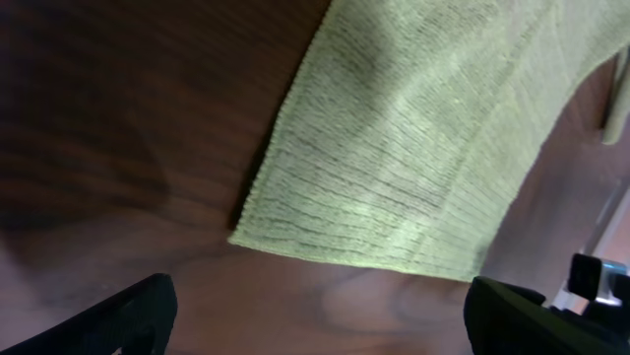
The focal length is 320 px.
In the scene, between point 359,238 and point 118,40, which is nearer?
point 118,40

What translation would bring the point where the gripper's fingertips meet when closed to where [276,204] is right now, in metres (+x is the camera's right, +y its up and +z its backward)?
(-0.018, 0.022, -0.047)

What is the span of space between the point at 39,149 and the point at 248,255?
86 mm

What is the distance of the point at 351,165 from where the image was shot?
0.537ft

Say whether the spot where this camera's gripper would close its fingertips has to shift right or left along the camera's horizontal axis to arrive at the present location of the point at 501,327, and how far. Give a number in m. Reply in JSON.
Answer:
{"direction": "right", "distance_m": 0.046}

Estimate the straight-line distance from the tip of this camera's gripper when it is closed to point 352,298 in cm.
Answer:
12.9

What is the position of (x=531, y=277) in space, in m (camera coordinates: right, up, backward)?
(0.367, -0.171, -0.546)

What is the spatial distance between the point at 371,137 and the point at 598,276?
0.297 meters

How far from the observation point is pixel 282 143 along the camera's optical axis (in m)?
0.132

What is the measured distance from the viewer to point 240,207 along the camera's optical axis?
0.438ft

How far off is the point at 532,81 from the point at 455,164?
0.362 ft

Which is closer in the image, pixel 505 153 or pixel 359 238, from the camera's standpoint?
pixel 359 238

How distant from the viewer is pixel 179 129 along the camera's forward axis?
0.353 ft

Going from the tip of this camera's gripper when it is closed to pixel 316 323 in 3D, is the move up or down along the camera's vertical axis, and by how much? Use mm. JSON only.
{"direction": "down", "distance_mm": 57}

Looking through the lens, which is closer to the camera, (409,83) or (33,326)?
(33,326)

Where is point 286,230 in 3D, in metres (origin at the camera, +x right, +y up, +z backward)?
(-0.015, -0.025, -0.152)

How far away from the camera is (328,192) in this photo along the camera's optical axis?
0.524 ft

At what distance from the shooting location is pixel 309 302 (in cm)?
18.6

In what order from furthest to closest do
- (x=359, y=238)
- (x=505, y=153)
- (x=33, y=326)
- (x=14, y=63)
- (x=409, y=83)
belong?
(x=505, y=153)
(x=359, y=238)
(x=409, y=83)
(x=33, y=326)
(x=14, y=63)

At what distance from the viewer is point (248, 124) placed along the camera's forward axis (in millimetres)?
123

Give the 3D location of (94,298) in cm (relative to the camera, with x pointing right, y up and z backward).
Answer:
(-7.8, -4.2, -11.0)

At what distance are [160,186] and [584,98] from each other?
1.516 feet

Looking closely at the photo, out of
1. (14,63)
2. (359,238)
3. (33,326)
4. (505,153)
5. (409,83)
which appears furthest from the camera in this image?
(505,153)

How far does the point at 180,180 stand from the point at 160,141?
1.6cm

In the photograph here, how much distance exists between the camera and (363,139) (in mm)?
162

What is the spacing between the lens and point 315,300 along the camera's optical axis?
0.188m

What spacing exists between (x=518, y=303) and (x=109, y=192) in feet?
0.391
